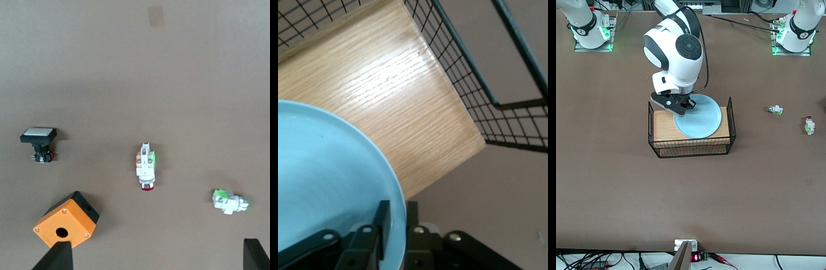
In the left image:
The distance from the orange box at pixel column 67, row 221 to the red button at pixel column 146, row 171 is 158 mm.
At full length, the green-capped switch at pixel column 230, row 202 measures close to 66 mm.
To grasp the red button at pixel column 146, row 171, the gripper must open about 32 mm.
Based on the photo, the length of the red button at pixel column 146, row 171 is estimated at 84 mm.
The width of the green-capped switch at pixel column 230, row 202 is 39 mm.
